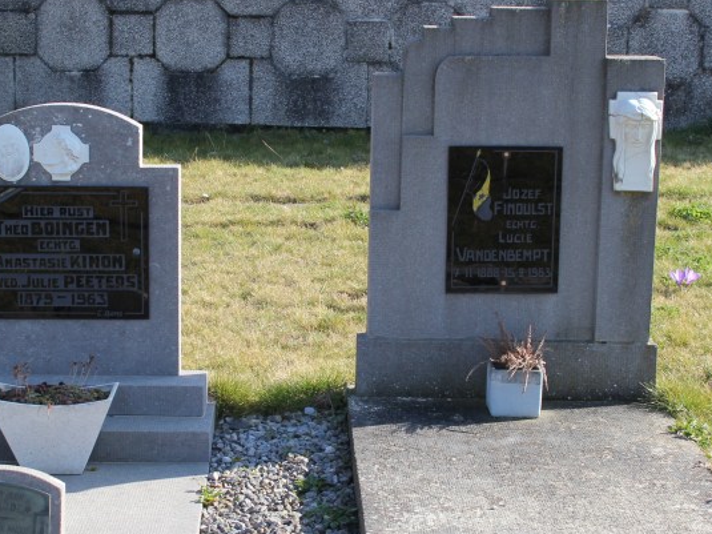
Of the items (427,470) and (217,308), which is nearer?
(427,470)

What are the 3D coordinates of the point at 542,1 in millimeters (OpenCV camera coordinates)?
(1500, -2135, 11550)

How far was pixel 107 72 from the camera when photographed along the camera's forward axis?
1157 cm

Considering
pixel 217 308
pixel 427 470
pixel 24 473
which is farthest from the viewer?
pixel 217 308

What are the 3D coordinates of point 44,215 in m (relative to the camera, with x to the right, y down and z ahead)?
(-1.22, -0.20, 5.56)

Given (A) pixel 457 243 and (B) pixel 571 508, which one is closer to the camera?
(B) pixel 571 508

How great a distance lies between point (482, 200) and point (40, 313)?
1.83 metres

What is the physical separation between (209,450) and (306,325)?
176 cm

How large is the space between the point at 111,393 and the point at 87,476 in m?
0.31

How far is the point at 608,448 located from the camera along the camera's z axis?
5317 millimetres

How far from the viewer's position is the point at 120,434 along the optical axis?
5378mm

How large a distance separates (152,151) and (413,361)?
553 centimetres

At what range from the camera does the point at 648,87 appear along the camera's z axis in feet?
19.0

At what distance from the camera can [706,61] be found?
11.9 meters

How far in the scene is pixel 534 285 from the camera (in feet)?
19.3

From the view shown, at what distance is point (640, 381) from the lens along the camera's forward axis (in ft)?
19.5

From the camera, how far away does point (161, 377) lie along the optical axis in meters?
5.66

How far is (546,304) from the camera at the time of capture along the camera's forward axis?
593 centimetres

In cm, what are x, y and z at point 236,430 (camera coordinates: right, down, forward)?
(-48, 66, 571)

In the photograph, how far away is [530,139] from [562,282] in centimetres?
61

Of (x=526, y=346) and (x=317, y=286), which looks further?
(x=317, y=286)

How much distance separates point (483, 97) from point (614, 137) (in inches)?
21.5

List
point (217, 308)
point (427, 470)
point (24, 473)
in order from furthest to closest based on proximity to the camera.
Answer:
point (217, 308), point (427, 470), point (24, 473)
